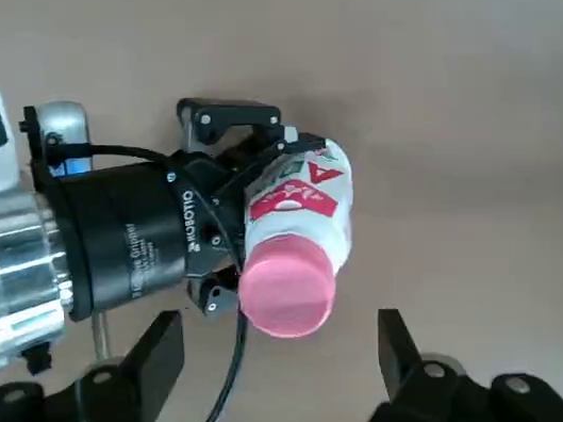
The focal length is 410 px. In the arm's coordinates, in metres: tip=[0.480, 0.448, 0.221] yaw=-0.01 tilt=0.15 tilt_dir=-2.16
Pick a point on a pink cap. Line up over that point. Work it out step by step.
Pink cap: pixel (287, 289)
Where the gripper would land: (287, 300)
Offset right in the image ~ 0.001 m
Offset up in the image ~ 0.004 m
Image right, in the arm's axes = (cos(yaw), sin(yaw)) = (cos(-0.01), sin(-0.01)) = (1.000, -0.010)
Image up, in the arm's axes = (-sin(yaw), cos(yaw)) = (0.010, 1.000)
Move = offset right * image right + offset up * image up = 0.001 * (1.000, -0.010) + 0.004 * (0.010, 1.000) = (0.001, 0.004) m
Goal = tip + move = (0.480, 0.448) + (0.001, 0.004) = (0.481, 0.452) m
Length of the move = sqrt(0.001**2 + 0.004**2) = 0.004 m
Already lined up (within 0.02 m)? 0.004 < 0.02, so yes
